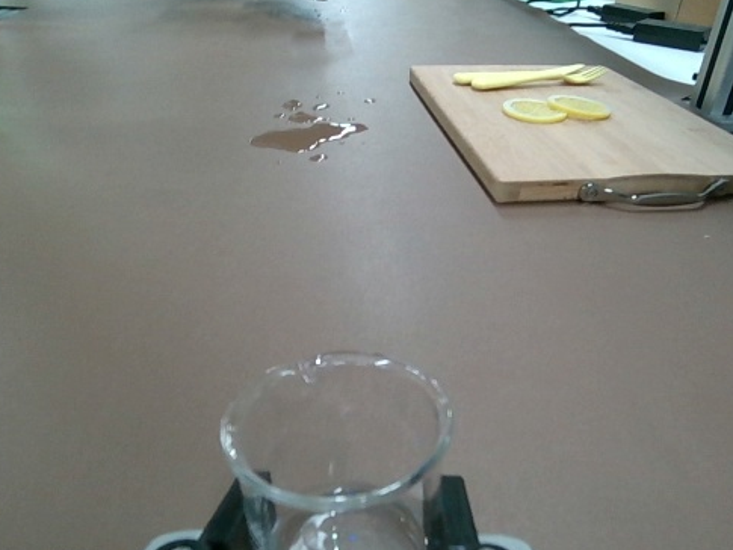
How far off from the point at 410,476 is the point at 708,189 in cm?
38.7

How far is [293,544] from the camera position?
12.3 cm

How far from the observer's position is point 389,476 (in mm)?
159

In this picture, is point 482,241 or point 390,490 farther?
point 482,241

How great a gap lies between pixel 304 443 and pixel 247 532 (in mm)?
27

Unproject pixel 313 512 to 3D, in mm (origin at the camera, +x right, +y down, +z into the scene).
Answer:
(-11, 48, 117)

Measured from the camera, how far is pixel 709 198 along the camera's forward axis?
418 millimetres

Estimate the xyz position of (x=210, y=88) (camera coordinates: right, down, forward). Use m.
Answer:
(-0.166, -0.200, 0.638)

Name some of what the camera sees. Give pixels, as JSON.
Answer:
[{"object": "tiny clear glass", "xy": [337, 488]}]

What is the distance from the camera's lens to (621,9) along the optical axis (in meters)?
1.05

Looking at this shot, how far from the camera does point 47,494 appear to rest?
0.20m

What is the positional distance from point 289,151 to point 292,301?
216 millimetres

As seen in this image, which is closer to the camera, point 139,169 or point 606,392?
point 606,392

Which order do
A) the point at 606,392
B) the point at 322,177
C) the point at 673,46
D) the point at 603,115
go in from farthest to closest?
the point at 673,46
the point at 603,115
the point at 322,177
the point at 606,392

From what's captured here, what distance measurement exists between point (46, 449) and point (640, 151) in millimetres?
435

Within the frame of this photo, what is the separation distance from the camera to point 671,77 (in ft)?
2.38

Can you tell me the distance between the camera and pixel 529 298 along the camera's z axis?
0.31 metres

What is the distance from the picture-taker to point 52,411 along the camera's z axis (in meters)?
0.24
